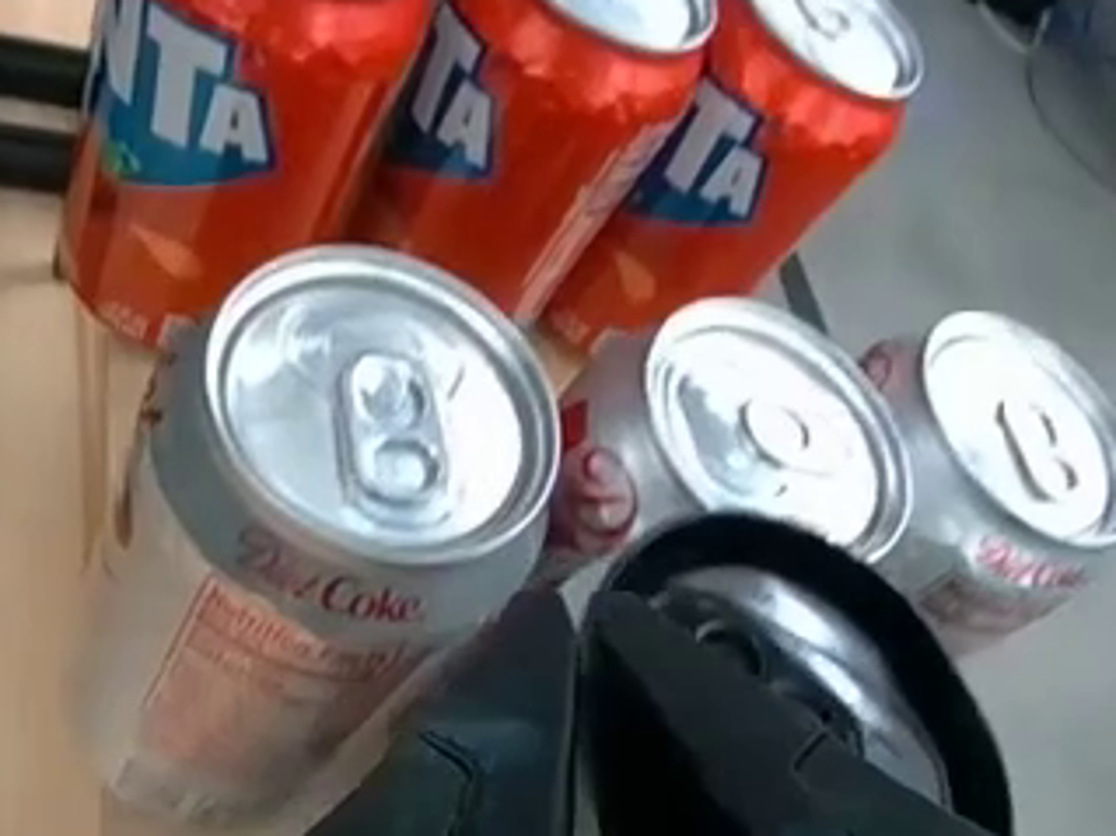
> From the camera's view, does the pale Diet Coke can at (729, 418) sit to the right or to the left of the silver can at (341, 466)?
Right.
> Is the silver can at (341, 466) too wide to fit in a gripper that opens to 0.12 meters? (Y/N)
N.
